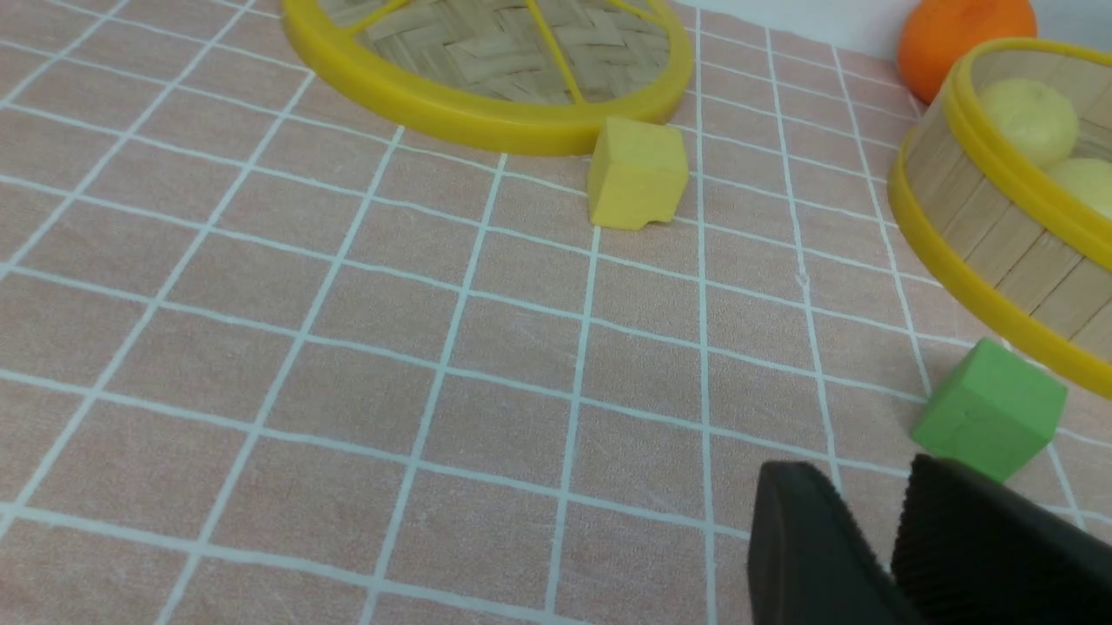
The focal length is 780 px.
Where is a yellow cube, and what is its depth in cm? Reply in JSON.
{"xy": [638, 163], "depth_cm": 32.4}
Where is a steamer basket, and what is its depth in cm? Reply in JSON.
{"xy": [1009, 241], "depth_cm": 34.2}
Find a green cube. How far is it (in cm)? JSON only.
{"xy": [986, 426], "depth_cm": 28.1}
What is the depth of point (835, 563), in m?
0.091
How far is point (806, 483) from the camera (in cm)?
10.6
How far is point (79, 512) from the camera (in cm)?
20.5
